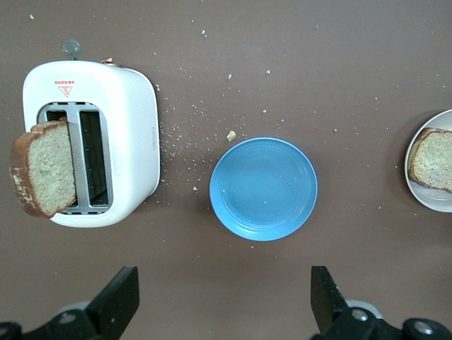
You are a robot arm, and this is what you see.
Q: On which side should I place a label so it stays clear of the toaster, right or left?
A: Right
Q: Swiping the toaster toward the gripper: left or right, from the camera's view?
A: Right
